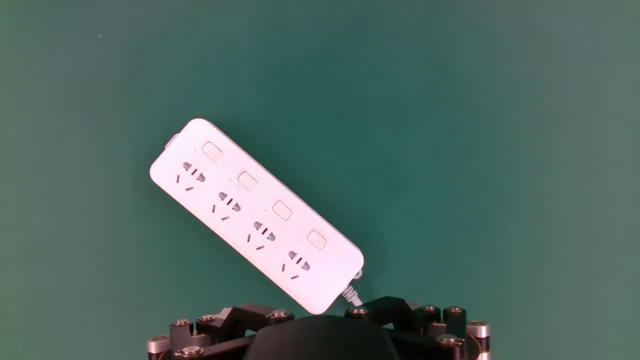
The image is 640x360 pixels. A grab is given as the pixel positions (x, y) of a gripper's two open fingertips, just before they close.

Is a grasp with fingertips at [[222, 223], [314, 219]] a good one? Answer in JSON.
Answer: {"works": false, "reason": "too_narrow"}

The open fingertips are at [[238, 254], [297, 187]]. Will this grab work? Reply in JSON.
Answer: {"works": true}

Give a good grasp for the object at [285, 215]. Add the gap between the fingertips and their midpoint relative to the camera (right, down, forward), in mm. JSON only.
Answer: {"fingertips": [[230, 249], [290, 179]], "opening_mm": 90, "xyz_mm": [-62, 27, 439]}

